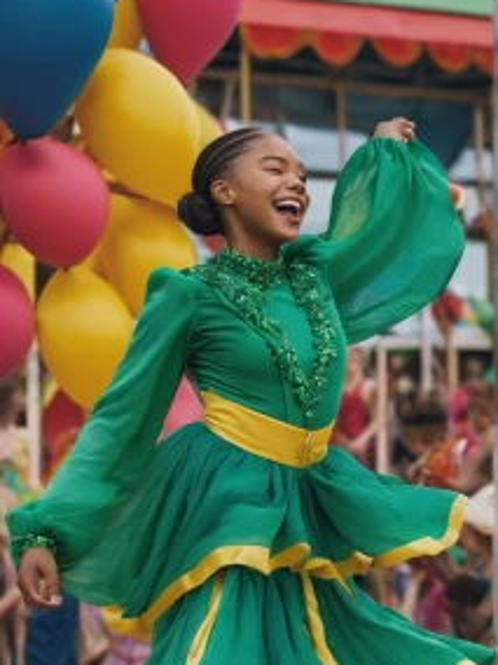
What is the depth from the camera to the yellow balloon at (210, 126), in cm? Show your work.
Opposite edges: (197, 103), (201, 150)
Real span across the line of sight ≈ 15.4 cm
Apparent span = √((201 - 197)² + (150 - 103)²) = 47 px
Focal length ≈ 2140 px
Distance from the camera = focal length × real span / apparent span = 2140 × 15.4 / 47 = 701.2 cm
